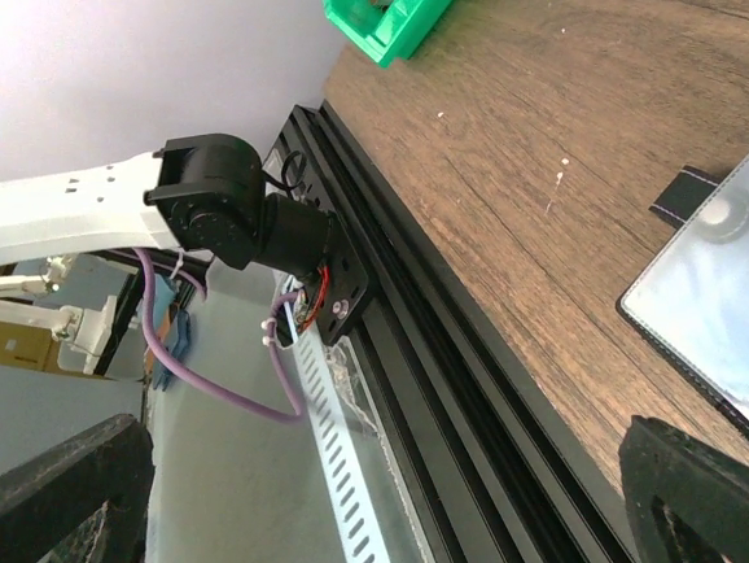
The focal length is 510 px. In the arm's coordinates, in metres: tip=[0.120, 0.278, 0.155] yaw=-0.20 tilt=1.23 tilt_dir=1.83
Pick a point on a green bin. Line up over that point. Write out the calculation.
Green bin: pixel (390, 34)
Where the gripper would land: (719, 509)
Offset right in the image: about -0.114 m
Offset up in the image: about 0.361 m
Image right, in the arm's axes = (cos(yaw), sin(yaw)) = (cos(-0.20), sin(-0.20)) = (0.980, -0.199)
Image up, in the arm's axes = (-sin(yaw), cos(yaw)) = (0.199, 0.980)
Move = offset right * image right + offset up * image up = -0.114 * (0.980, -0.199) + 0.361 * (0.199, 0.980) = (-0.040, 0.376) m
Goal = tip + move = (0.120, 0.278) + (-0.040, 0.376) = (0.080, 0.654) m
Length of the move = sqrt((-0.040)^2 + 0.376^2) = 0.378 m
Lined up to begin with (within 0.02 m)? 0.378 >= 0.02, so no
